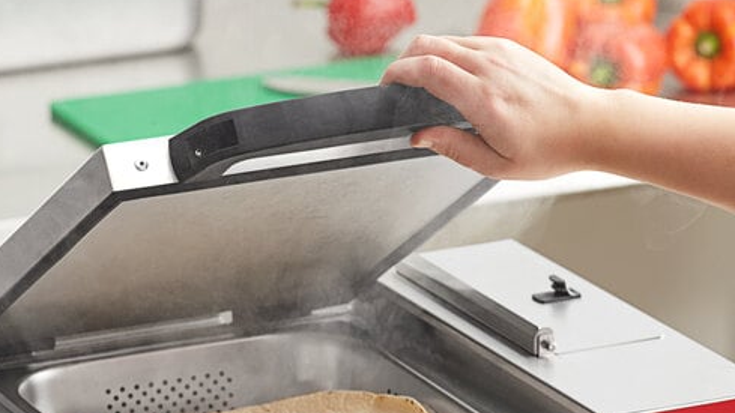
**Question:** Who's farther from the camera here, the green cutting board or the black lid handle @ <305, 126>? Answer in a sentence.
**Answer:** The farther one is the green cutting board.

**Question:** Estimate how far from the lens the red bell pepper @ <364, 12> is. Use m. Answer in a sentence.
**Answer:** I'd estimate 3.23 m.

